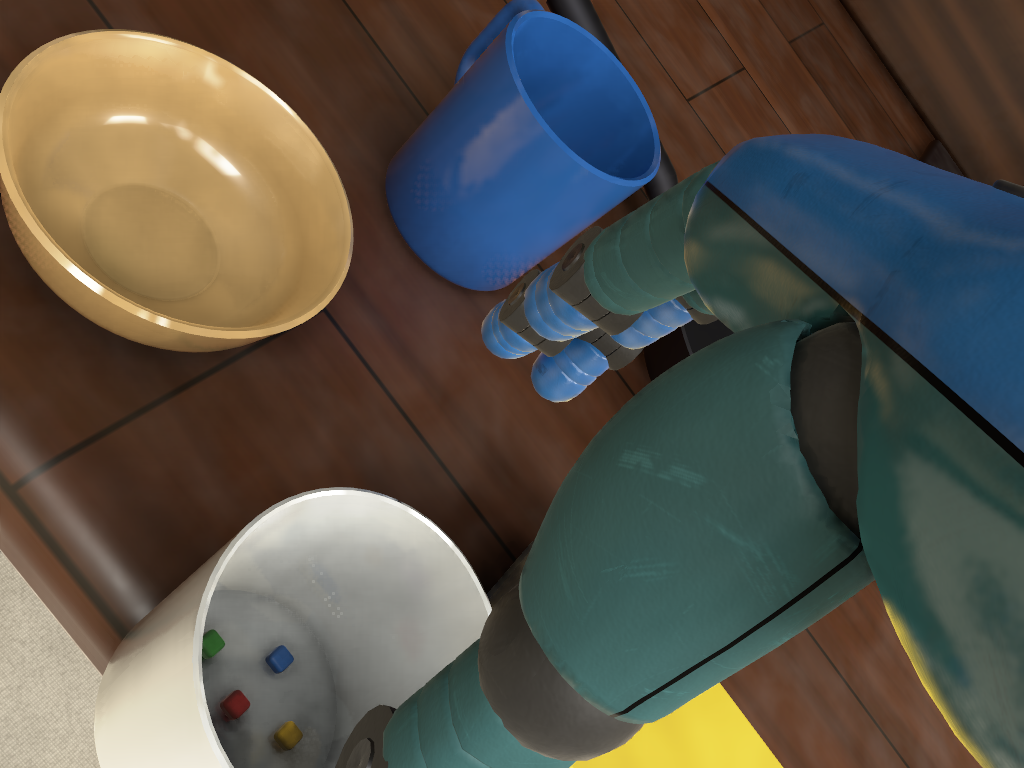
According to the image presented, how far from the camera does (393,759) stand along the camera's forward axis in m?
0.12

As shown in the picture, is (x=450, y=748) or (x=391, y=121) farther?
(x=391, y=121)

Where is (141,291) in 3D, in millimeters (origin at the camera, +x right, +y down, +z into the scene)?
(-131, -33, 315)

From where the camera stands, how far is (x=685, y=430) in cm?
8.7

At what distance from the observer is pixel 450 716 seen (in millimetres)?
111

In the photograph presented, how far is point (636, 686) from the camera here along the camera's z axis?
9.5cm

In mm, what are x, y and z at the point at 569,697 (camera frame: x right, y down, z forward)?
(6, 35, 99)

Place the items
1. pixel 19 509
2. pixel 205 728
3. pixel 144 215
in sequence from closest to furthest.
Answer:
pixel 205 728
pixel 19 509
pixel 144 215

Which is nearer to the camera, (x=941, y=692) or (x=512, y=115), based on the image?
(x=941, y=692)

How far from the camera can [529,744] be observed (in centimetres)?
10.4

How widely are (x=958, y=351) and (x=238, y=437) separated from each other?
0.29 m

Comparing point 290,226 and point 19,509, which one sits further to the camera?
point 290,226

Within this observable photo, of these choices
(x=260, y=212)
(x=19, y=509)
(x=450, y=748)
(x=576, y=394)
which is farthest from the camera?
(x=260, y=212)

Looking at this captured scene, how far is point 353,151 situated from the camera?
0.42 metres

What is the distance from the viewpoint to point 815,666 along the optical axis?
1.595 ft

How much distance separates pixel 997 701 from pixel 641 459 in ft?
0.12

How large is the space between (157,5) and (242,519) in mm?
231

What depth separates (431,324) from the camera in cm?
40.9

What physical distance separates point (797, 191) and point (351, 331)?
0.953ft

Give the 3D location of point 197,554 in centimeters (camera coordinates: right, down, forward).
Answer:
(-10.5, 5.7, 29.6)

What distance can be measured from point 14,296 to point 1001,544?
0.31 meters

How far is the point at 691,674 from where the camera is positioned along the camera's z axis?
0.305 feet

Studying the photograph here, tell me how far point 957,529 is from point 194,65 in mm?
326
